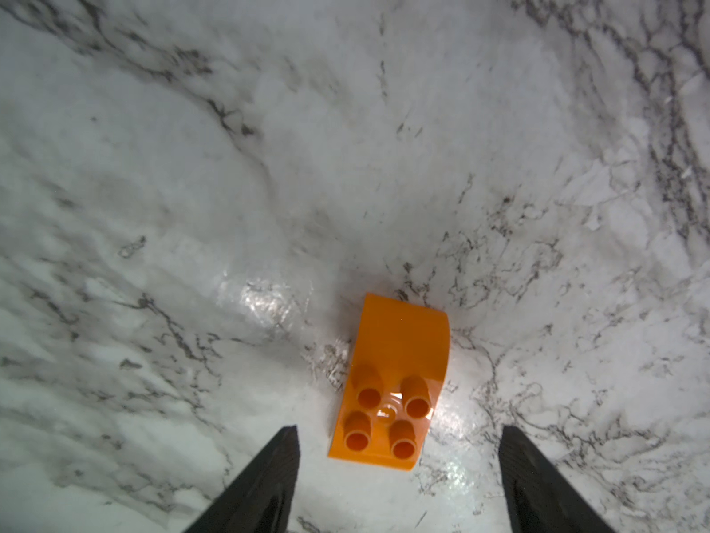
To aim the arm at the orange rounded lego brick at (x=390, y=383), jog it 0.1 cm to the left and 1.6 cm up.
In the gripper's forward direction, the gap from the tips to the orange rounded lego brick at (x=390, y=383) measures 0.7 cm.
